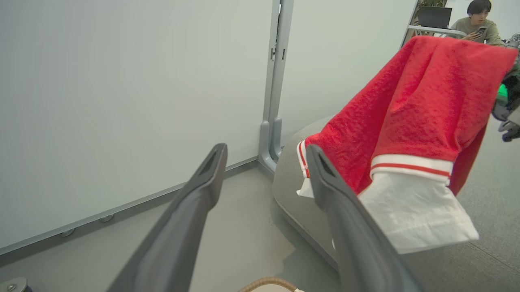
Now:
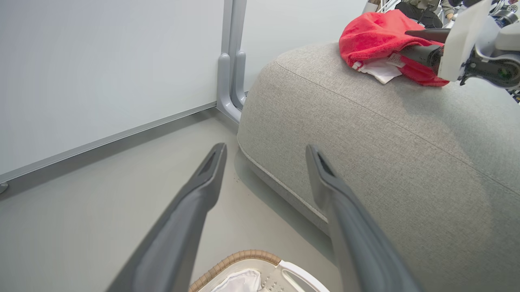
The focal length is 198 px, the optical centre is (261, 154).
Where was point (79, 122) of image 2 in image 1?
[164, 173]
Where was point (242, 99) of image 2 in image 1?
[278, 153]
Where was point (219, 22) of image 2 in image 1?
[261, 101]
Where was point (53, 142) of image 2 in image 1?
[146, 186]
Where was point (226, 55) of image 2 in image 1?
[266, 122]
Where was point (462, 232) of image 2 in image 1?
[441, 280]
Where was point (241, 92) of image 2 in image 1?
[278, 147]
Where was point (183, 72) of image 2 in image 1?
[234, 137]
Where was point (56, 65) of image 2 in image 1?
[157, 139]
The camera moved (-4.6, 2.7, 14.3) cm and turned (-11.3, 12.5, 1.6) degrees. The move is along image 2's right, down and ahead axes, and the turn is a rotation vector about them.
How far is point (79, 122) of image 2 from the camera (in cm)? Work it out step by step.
Match in image 1: (164, 173)
Lens distortion: too large to triangulate
Depth ≈ 42.5 cm
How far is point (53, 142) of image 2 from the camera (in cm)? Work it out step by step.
Match in image 1: (146, 186)
Lens distortion: too large to triangulate
Depth ≈ 40.7 cm
